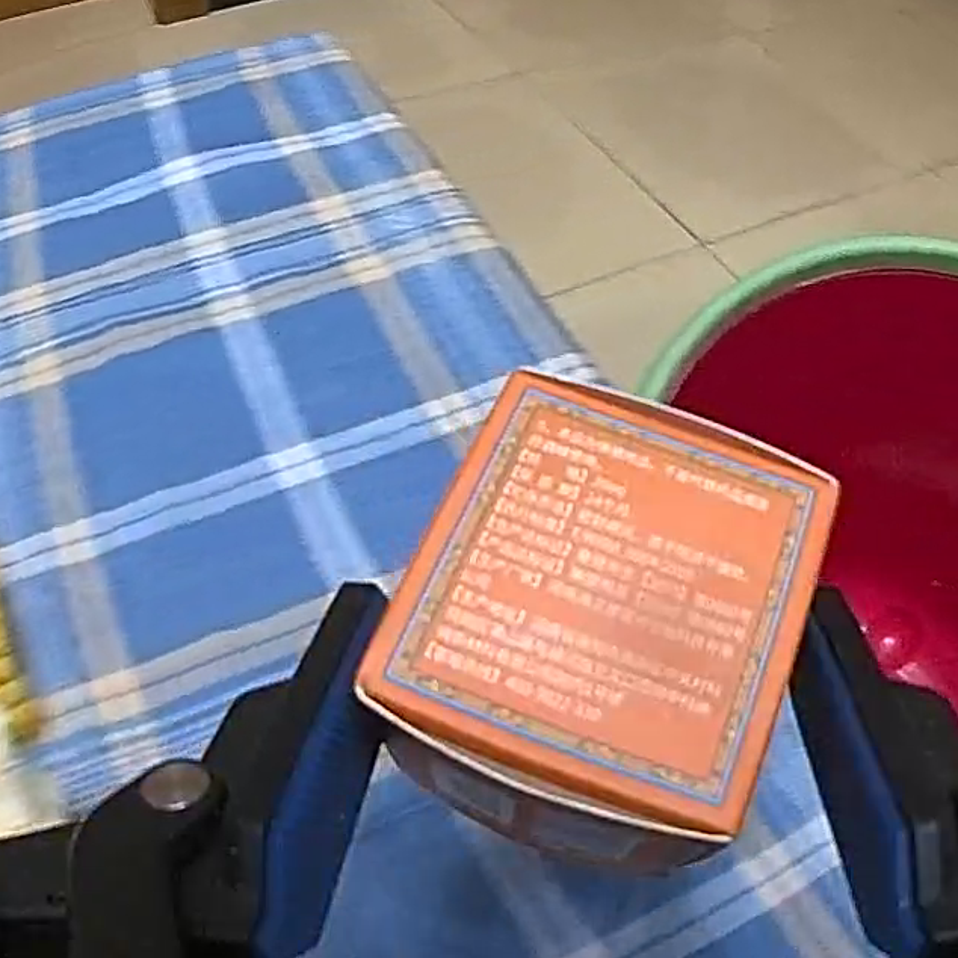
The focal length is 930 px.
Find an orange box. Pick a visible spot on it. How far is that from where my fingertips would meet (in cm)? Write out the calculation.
Where the fingertips would meet: at (600, 609), depth ≈ 13.1 cm
Orange box: at (582, 653), depth ≈ 9.6 cm
Forward = object depth - fingertip depth = 9.6 - 13.1 = -3.5 cm
Right of the fingertips ≈ -0.2 cm
Down from the fingertips ≈ -0.4 cm
Straight-line distance = sqrt(forward^2 + right^2 + down^2) = sqrt((-3.5)^2 + (-0.2)^2 + (-0.4)^2) = 3.5 cm
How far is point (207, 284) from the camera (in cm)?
28.8
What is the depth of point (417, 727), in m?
0.091
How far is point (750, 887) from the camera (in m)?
0.179
